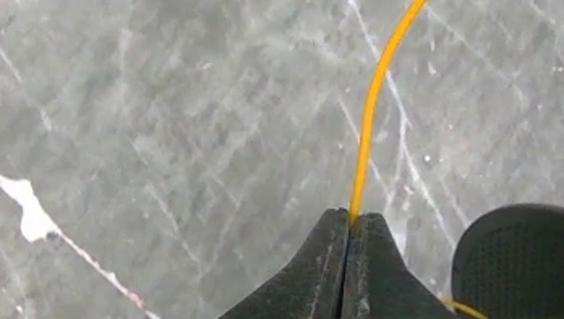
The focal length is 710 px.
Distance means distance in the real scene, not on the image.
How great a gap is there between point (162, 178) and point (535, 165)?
0.21 m

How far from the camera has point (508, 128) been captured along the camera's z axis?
0.39 meters

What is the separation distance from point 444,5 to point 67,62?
7.81 inches

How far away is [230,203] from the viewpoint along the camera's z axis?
358 millimetres

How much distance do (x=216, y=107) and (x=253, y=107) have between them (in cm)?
1.9

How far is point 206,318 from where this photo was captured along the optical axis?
1.165 feet

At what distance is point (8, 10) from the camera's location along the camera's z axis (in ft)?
1.11

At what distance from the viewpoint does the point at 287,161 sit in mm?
364

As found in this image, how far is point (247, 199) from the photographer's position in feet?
1.18

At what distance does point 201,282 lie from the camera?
35.5 cm

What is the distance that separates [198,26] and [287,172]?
8.5 centimetres

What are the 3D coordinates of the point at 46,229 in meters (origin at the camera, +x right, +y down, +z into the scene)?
(-0.106, 0.032, 0.340)

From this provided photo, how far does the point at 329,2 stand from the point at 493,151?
0.408 ft

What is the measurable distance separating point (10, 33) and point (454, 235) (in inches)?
9.61

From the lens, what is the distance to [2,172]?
33.7 centimetres

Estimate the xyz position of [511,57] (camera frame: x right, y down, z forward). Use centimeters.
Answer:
(13.3, -5.9, 39.3)

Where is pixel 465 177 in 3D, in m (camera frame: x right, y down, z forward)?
(0.104, 0.010, 0.386)

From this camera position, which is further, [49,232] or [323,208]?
[323,208]

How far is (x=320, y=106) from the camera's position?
368 mm

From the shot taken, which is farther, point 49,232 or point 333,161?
point 333,161
